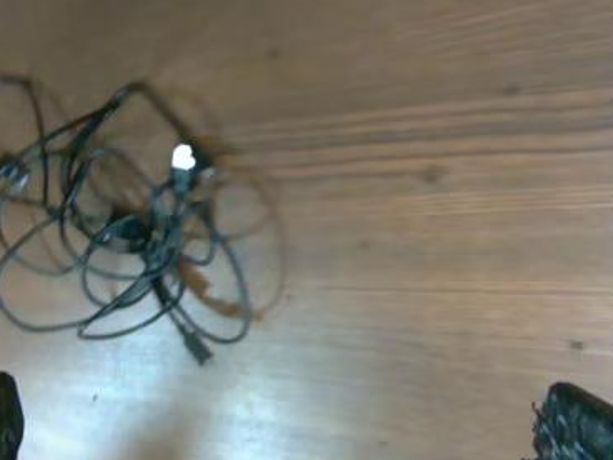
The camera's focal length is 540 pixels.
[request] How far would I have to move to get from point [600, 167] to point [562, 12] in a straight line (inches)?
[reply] 2.9 in
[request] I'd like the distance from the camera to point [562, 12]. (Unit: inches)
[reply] 9.6 in
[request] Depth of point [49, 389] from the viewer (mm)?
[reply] 513 mm
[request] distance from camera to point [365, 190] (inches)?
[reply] 12.2 in
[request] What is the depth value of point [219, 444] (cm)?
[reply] 42.9 cm
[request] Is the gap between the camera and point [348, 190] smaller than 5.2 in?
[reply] no
